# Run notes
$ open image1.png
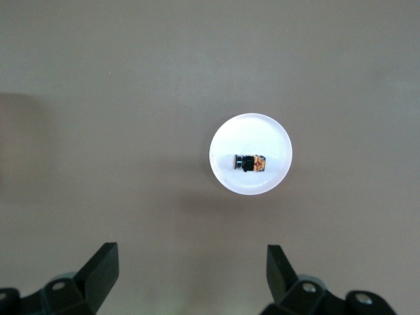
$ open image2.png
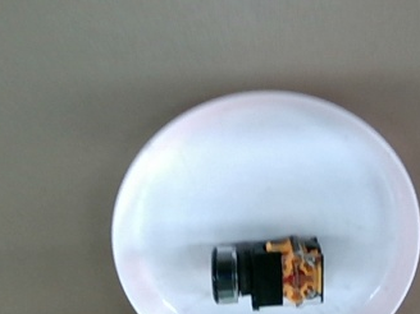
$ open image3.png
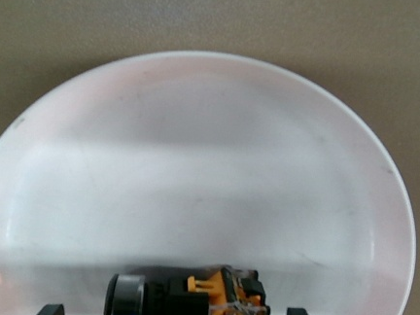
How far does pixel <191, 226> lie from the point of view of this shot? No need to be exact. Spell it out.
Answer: Seventeen centimetres.
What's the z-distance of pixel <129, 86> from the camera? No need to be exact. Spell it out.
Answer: Fourteen centimetres.
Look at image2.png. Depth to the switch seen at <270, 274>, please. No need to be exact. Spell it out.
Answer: Twenty-nine centimetres.
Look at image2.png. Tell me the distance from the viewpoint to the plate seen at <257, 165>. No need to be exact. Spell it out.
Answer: Thirty centimetres.
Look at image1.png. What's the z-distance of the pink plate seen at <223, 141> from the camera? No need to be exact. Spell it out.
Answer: Fifty-eight centimetres.
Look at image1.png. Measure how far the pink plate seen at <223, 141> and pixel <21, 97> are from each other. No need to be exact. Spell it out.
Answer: Forty-seven centimetres.
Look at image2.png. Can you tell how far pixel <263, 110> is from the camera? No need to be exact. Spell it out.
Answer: Twenty-nine centimetres.
